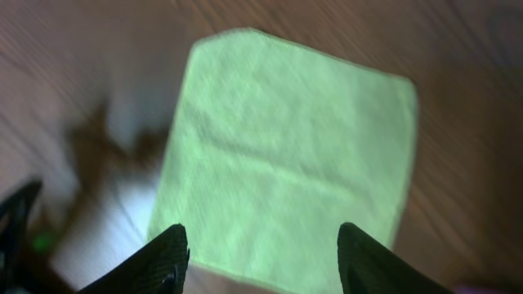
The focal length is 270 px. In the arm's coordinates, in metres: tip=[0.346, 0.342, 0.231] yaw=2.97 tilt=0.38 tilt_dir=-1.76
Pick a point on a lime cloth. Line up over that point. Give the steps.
Lime cloth: pixel (288, 163)
Where the gripper would land: (258, 164)
Error right in the image ≈ 0.036 m
Error up in the image ≈ 0.001 m
Image right, in the arm's axes = (cos(yaw), sin(yaw)) = (cos(2.97), sin(2.97)) = (-0.985, 0.171)
Image up, in the arm's axes = (-sin(yaw), cos(yaw)) = (-0.171, -0.985)
Move = error right · image right + error up · image up = 0.036 · (-0.985, 0.171) + 0.001 · (-0.171, -0.985) = (-0.036, 0.005) m
New position = tip + move = (0.346, 0.342) + (-0.036, 0.005) = (0.310, 0.347) m
Length of the move = √((-0.036)² + 0.005²) = 0.036 m
Already lined up (within 0.02 m)? 0.036 ≥ 0.02, so no
